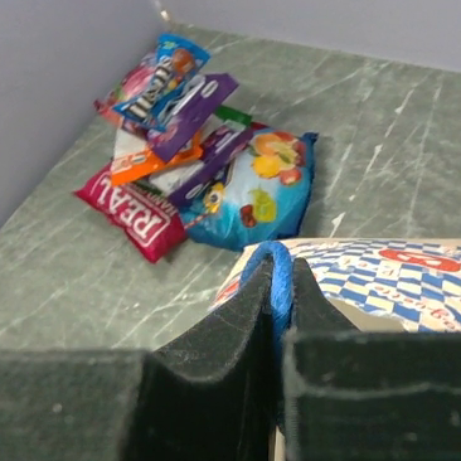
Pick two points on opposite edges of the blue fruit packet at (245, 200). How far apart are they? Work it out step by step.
Real span ≈ 15.6 cm
Edges: (240, 249), (254, 133)
Span in the image = √((254 - 240)² + (249 - 133)²) = 117 px
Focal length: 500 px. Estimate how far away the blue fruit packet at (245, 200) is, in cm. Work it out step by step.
Distance from the camera = focal length × real span / span in the image = 500 × 15.6 / 117 = 66.7 cm
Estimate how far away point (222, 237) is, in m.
0.605
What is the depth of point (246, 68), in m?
0.832
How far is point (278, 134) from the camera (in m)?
0.668
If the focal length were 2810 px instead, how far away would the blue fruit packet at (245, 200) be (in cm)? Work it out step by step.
Distance from the camera = focal length × real span / span in the image = 2810 × 15.6 / 117 = 374.7 cm
